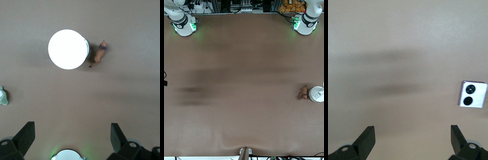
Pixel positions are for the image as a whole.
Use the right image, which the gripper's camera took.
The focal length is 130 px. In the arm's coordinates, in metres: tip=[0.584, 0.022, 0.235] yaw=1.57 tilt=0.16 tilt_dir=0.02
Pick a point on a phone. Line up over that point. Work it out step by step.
Phone: pixel (473, 94)
Where the gripper would land: (416, 78)
Offset right in the image ≈ 0.176 m
Offset up in the image ≈ -0.054 m
Image right, in the arm's axes = (cos(yaw), sin(yaw)) = (cos(1.57), sin(1.57)) = (0.001, 1.000)
Image up, in the arm's axes = (-sin(yaw), cos(yaw)) = (-1.000, 0.001)
Move = offset right × image right + offset up × image up = 0.176 × (0.001, 1.000) + (-0.054) × (-1.000, 0.001) = (0.054, 0.176) m
Goal = tip + move = (0.584, 0.022) + (0.054, 0.176) = (0.638, 0.198) m
Length of the move = √(0.054² + 0.176²) = 0.184 m
Lined up already (within 0.02 m)? 0.184 ≥ 0.02, so no
